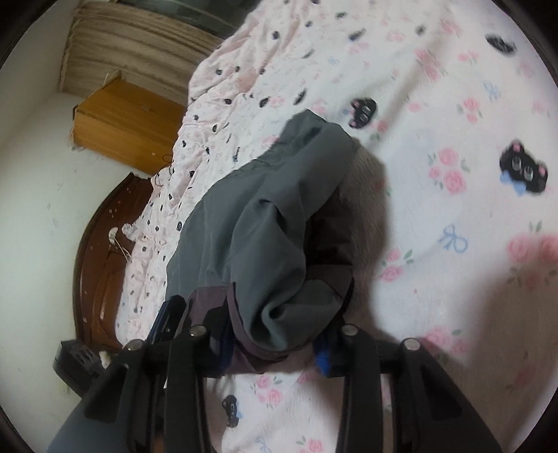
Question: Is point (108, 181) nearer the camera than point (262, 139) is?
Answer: No

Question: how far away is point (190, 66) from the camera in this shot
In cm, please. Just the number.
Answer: 138.1

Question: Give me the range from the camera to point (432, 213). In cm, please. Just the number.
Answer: 8.5

